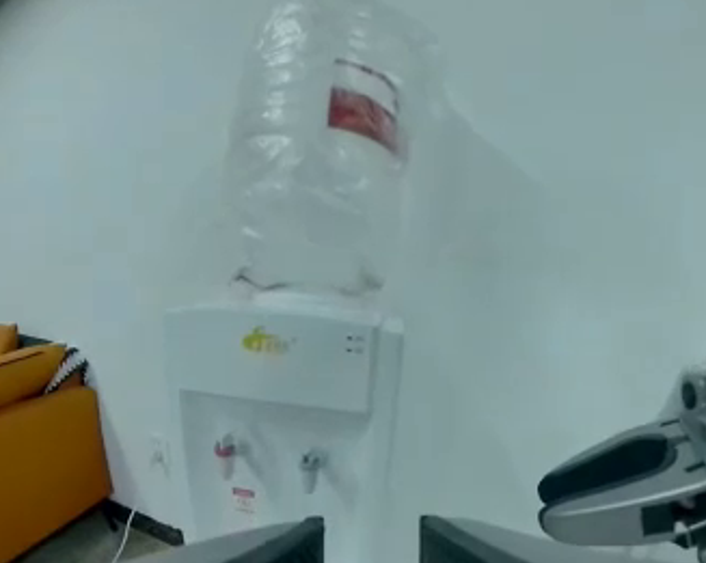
Q: Is the camera closer to pixel column 530, row 165 than to pixel column 169, row 479?
A: yes
Q: What's the camera depth reading for pixel column 406, row 229?
A: 65.9 cm
Q: Say how far pixel column 303, row 57 is from pixel column 406, row 229.
A: 36.4 cm
